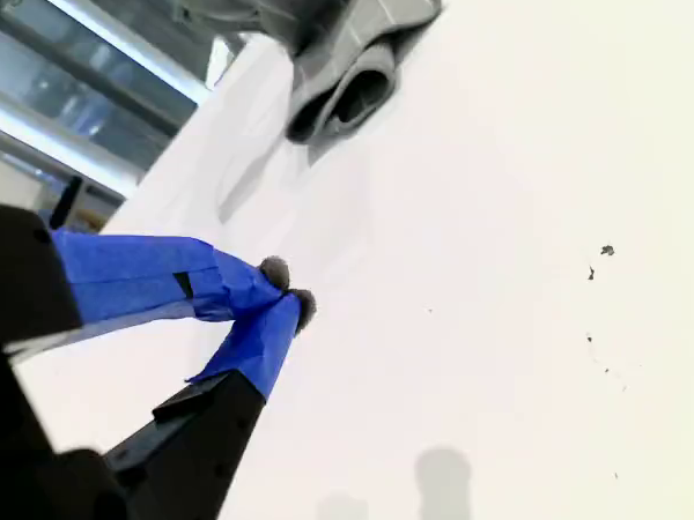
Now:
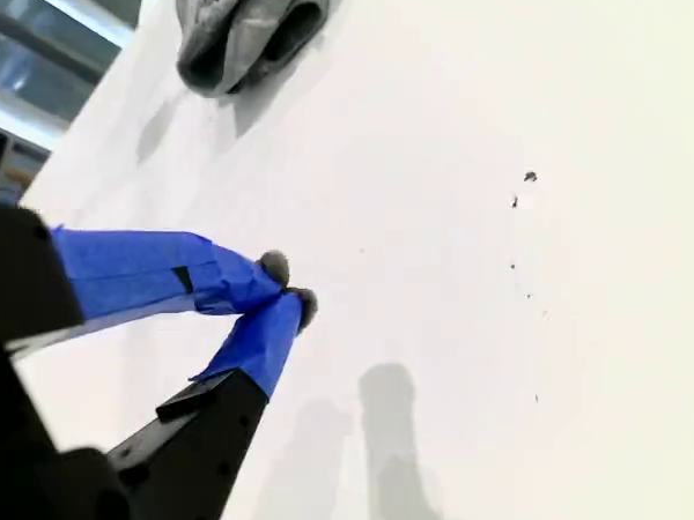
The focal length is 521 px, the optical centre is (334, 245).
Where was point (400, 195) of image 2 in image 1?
[469, 259]
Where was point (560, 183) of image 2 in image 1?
[638, 258]
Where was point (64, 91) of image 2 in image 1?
[139, 140]
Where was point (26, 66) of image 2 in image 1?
[103, 114]
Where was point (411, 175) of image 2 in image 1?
[480, 239]
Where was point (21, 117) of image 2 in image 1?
[95, 161]
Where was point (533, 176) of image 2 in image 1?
[611, 250]
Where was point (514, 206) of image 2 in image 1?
[590, 278]
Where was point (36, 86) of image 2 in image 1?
[112, 132]
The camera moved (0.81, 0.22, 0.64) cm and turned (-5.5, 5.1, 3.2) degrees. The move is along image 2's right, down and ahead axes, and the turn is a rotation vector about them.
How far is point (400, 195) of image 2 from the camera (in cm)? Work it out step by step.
Same point in image 1: (469, 259)
Lens distortion: small
With the camera's turn undone = (469, 259) rotated by (5.5, -5.1, -3.2) degrees = (420, 203)
Parallax in x = 420 − 400 = 20 px
Pixels from centre = 420 − 334 = 86 px
Depth = (focal length × move right − pixels from centre × move ahead) ÷ parallax = (521 × 0.81 − 86 × 0.64) ÷ 20 = (422.01 − 55.04) ÷ 20 = 366.97 ÷ 20 = 18.3 cm
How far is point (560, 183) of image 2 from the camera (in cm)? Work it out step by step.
Same point in image 1: (638, 258)
Lens distortion: small
With the camera's turn undone = (638, 258) rotated by (5.5, -5.1, -3.2) degrees = (579, 193)
Parallax in x = 579 − 560 = 19 px
Pixels from centre = 579 − 334 = 245 px
Depth = (focal length × move right − pixels from centre × move ahead) ÷ parallax = (521 × 0.81 − 245 × 0.64) ÷ 19 = (422.01 − 156.8) ÷ 19 = 265.21 ÷ 19 = 14.0 cm
